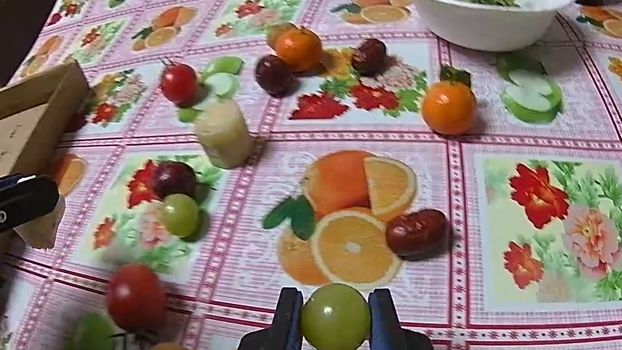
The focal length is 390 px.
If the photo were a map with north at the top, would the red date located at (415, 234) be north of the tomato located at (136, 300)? yes
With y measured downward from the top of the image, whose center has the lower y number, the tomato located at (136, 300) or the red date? the red date
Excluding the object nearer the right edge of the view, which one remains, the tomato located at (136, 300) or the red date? the tomato
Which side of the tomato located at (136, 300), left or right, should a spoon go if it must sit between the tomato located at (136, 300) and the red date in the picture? right
